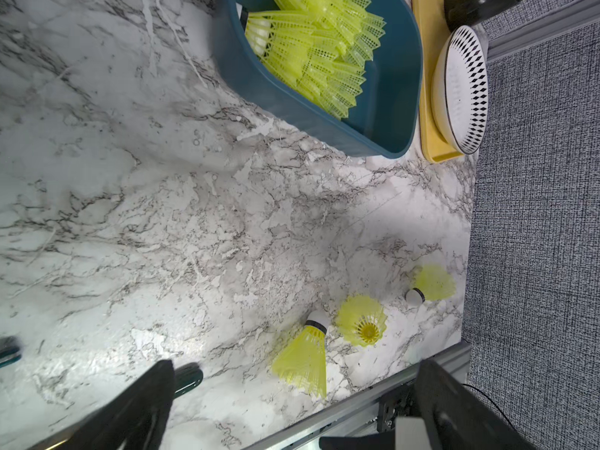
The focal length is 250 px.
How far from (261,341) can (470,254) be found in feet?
2.145

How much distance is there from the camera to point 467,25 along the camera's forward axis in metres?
0.471

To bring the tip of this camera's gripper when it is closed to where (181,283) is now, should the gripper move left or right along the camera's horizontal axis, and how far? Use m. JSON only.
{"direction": "left", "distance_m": 0.098}

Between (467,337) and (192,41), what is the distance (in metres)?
0.821

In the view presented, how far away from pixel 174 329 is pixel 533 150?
31.88 inches

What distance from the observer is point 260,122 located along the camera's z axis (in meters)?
0.250

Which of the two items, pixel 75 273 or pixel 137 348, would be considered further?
pixel 137 348

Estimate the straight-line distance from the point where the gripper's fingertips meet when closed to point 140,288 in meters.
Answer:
0.155

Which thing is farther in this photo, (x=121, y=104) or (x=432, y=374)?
(x=121, y=104)

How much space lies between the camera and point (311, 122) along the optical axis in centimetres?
23.9

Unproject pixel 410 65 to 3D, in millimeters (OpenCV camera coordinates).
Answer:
(134, -182, 316)

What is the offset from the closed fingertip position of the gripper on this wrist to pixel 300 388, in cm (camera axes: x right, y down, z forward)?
(0.4, 12.3, 19.0)

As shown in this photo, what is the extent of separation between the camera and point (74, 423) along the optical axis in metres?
0.168

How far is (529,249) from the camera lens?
0.603 m

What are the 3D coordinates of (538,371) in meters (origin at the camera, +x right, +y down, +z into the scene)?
(0.527, 0.304, 0.572)

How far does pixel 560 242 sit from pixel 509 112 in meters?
0.314

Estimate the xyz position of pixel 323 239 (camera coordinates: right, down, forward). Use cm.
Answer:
(2.9, 1.7, 31.4)

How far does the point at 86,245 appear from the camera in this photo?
16.9 cm

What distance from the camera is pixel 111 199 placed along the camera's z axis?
6.96 inches

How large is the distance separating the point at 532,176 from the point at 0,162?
0.863 meters

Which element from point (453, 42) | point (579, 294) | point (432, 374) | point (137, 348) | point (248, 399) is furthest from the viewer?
point (579, 294)

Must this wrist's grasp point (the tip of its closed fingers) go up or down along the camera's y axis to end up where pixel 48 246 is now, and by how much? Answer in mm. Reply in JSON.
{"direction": "up", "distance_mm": 39}

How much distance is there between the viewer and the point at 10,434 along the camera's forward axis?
0.487 feet

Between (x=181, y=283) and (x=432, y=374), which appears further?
(x=181, y=283)

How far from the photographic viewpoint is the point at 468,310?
0.677 metres

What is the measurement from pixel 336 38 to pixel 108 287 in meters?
0.282

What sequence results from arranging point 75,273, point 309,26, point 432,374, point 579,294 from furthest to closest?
point 579,294
point 309,26
point 75,273
point 432,374
